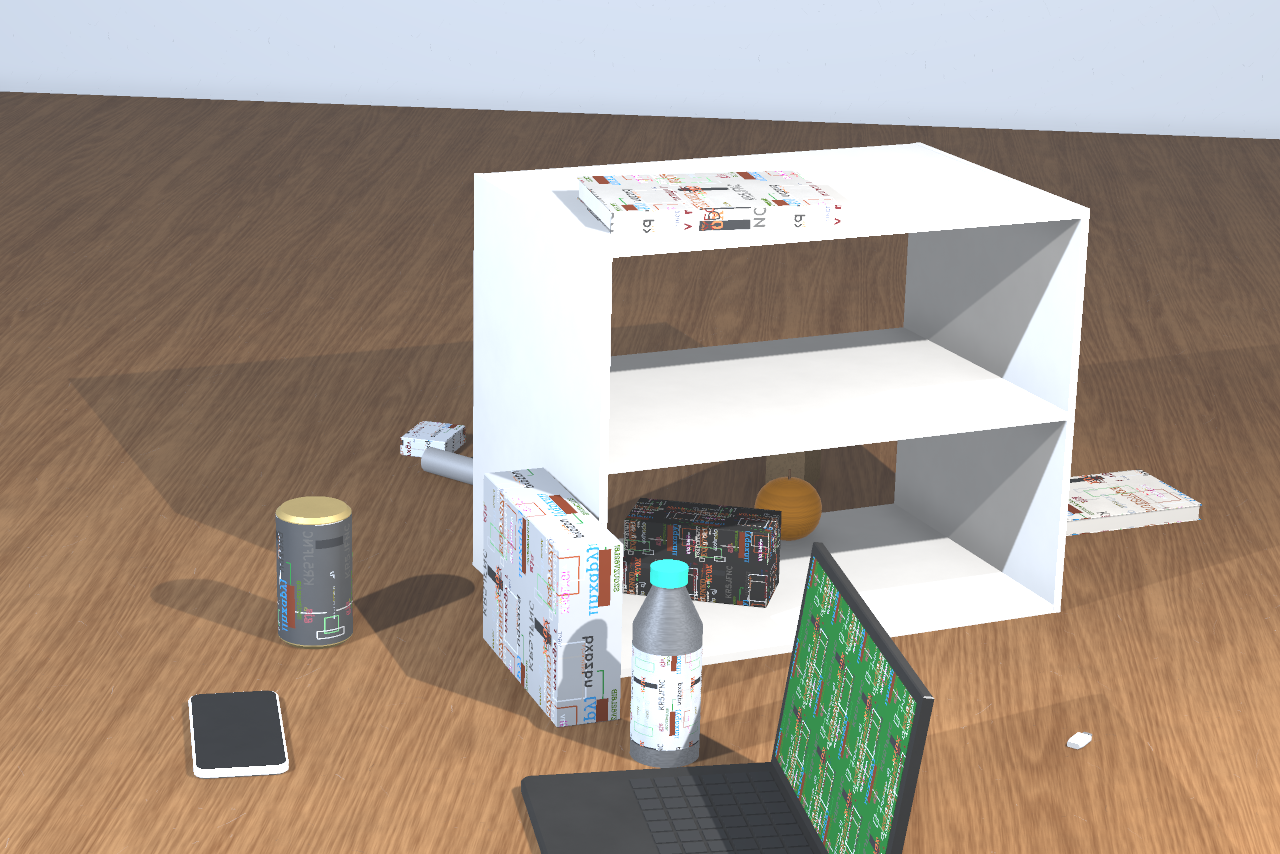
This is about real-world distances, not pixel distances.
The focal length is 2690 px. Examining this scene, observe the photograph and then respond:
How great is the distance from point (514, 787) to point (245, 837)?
0.219 meters

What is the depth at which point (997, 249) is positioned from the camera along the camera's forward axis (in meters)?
2.505

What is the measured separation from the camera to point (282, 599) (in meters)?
2.353

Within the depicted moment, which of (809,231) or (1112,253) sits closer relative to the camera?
(809,231)

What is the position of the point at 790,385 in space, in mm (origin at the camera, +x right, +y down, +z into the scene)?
(139, -38, 2483)

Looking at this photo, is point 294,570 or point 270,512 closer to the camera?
point 294,570

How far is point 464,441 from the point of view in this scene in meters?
2.923

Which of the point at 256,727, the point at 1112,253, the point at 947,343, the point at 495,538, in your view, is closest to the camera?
the point at 256,727

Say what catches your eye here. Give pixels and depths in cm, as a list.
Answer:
- phone (237, 735): 216.0 cm
- can (314, 572): 233.2 cm

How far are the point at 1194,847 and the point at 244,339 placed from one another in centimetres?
162.2

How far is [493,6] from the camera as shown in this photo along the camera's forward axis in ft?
15.424

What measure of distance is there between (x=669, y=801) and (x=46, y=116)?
2.883 m

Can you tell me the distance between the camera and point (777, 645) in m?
2.369

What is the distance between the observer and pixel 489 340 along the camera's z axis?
2460 mm

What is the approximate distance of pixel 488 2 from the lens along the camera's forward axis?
470.0 centimetres

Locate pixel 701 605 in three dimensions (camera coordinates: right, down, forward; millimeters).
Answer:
(56, 163, 2458)

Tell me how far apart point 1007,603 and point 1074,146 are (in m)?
2.209

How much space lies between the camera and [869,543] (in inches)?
103.40
